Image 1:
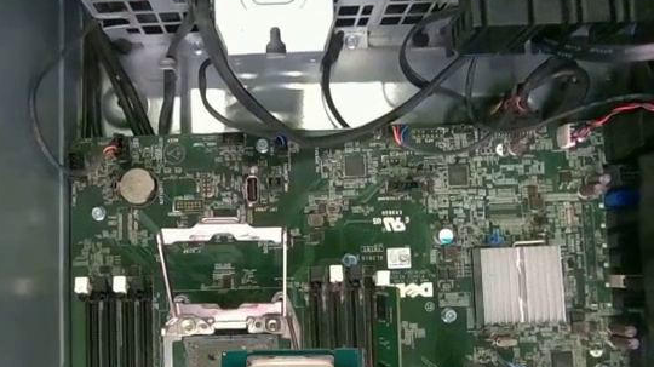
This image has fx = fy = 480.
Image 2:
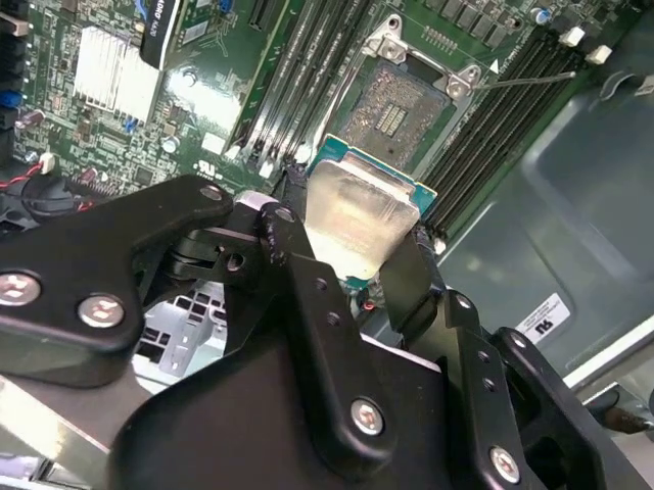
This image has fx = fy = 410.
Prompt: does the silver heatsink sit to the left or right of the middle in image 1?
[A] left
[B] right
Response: [B]

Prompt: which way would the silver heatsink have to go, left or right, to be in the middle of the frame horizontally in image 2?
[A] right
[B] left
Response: [A]

